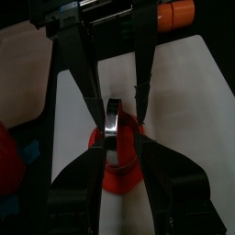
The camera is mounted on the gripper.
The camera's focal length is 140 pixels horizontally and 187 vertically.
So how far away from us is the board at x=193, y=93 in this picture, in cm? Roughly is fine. 22
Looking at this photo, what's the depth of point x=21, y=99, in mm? 264
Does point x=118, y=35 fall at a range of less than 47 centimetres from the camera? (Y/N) Y
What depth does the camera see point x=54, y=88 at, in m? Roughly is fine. 0.27
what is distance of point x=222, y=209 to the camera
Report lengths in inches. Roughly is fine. 6
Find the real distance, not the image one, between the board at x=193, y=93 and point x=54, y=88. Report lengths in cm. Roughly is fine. 24
